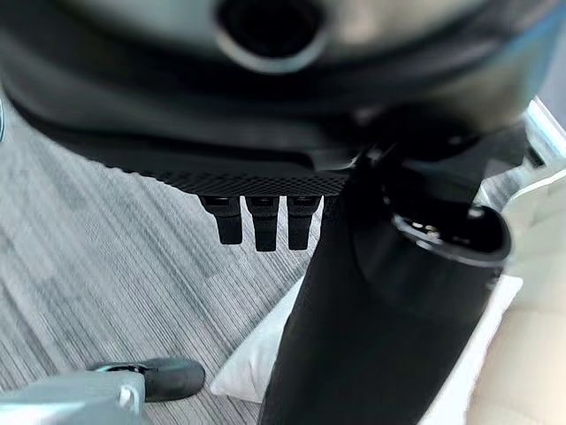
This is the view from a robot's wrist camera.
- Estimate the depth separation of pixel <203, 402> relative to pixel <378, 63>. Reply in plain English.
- Roughly 465 mm.
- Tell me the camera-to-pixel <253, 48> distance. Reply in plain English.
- Roughly 50 mm from the viewpoint.
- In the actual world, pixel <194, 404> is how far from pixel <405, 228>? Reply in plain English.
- Somewhere around 608 mm.
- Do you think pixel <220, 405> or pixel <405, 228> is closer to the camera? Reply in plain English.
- Looks like pixel <405, 228>.
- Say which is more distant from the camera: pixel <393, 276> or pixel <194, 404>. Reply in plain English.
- That would be pixel <194, 404>.
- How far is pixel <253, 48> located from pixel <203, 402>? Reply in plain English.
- Best guess: 621 mm.
